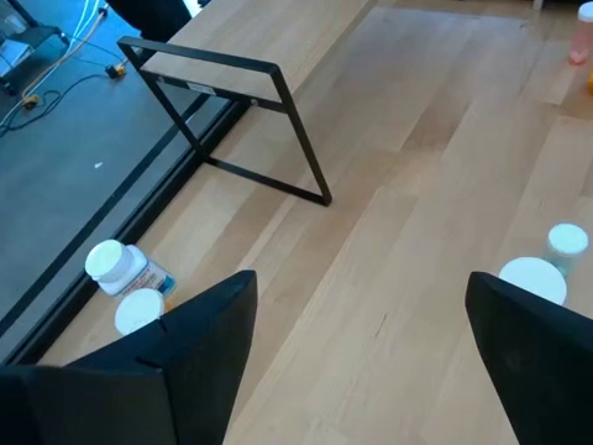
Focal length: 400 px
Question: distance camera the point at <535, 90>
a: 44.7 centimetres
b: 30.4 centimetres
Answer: a

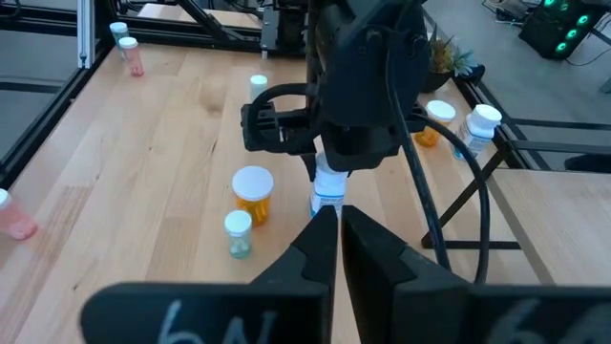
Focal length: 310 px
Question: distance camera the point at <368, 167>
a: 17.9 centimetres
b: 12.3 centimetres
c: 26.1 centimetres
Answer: c

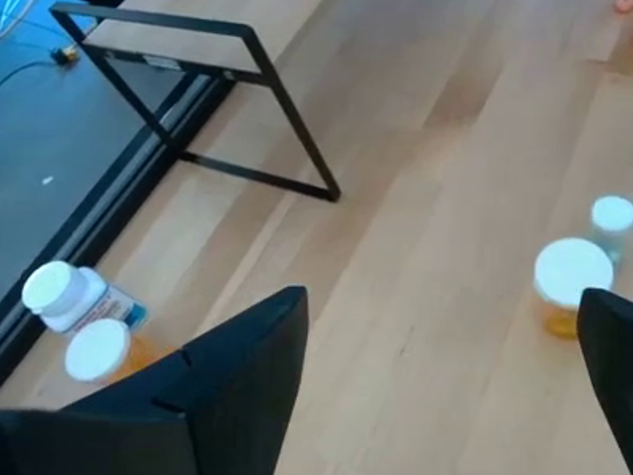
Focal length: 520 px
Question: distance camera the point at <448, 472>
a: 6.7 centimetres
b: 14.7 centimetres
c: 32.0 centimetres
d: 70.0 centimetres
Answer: c

